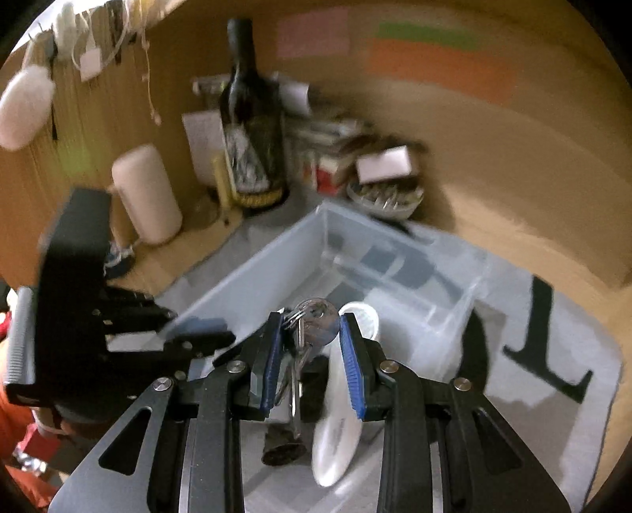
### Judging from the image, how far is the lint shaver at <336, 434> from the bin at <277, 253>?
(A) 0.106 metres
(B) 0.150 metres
B

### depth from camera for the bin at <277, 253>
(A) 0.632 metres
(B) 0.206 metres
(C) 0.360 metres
B

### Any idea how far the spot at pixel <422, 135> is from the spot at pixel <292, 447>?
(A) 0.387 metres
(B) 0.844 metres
A

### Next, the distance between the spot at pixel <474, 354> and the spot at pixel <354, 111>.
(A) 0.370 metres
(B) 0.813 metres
A

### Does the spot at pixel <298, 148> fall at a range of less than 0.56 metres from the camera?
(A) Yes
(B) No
A

